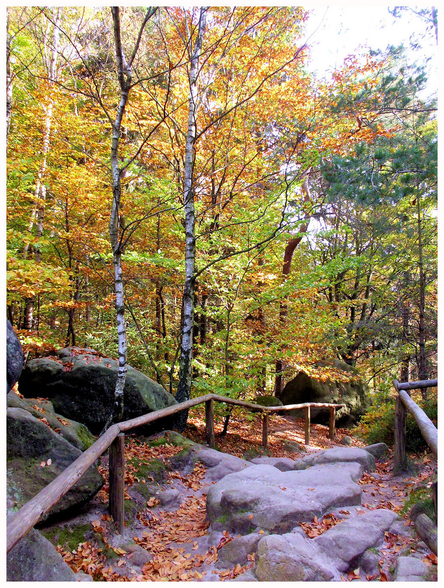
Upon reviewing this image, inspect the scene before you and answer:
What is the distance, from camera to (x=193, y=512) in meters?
3.70

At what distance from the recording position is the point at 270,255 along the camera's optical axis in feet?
28.7

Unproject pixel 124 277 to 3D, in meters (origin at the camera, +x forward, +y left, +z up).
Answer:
(9.95, 2.94, 0.50)

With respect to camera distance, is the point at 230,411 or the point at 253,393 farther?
the point at 253,393

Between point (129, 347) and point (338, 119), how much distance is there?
7.79 meters

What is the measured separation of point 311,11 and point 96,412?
8.46m

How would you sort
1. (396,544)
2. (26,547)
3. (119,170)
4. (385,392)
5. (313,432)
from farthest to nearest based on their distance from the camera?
(313,432), (385,392), (119,170), (396,544), (26,547)

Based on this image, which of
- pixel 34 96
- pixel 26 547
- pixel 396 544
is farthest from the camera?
pixel 34 96

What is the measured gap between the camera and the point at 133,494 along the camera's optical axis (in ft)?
12.1

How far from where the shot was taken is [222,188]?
847cm

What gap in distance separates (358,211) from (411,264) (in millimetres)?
1930

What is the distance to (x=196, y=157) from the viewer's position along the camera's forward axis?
27.4 ft

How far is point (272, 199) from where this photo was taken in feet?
21.9

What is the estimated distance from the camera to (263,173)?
8.37m

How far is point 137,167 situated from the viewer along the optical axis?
336 inches

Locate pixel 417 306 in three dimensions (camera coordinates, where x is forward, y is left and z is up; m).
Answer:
(7.46, -4.43, -0.28)

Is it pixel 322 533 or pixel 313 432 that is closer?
pixel 322 533

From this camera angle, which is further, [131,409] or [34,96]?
[34,96]

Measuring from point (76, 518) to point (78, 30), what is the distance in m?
5.50

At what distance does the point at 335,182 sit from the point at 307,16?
11.3 ft

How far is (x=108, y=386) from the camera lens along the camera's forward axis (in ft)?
18.1

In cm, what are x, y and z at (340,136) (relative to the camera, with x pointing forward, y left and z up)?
(838, -302, 401)

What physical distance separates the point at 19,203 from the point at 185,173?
4690 mm
